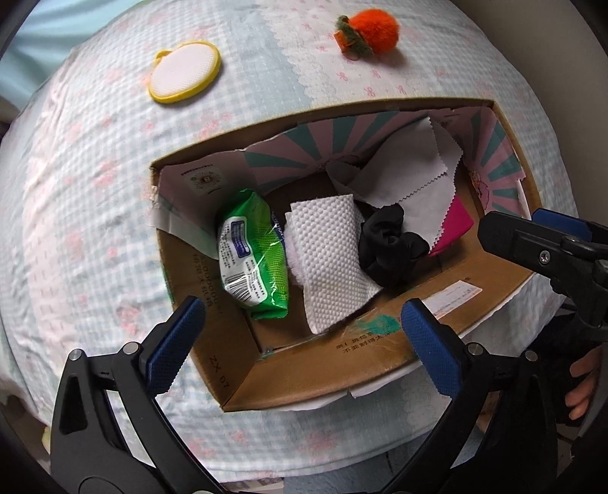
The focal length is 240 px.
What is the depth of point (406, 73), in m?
0.252
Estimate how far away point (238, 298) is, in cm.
16.8
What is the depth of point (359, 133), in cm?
17.1
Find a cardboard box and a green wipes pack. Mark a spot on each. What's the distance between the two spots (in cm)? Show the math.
Cardboard box: at (252, 364), depth: about 17.1 cm
Green wipes pack: at (250, 235), depth: about 17.4 cm
Gap in the image plane: about 10.8 cm
Depth gap = 17.4 - 17.1 = 0.3 cm
Total distance = sqrt(gap in the image plane^2 + depth gap^2) = sqrt(10.8^2 + 0.3^2) = 10.8 cm
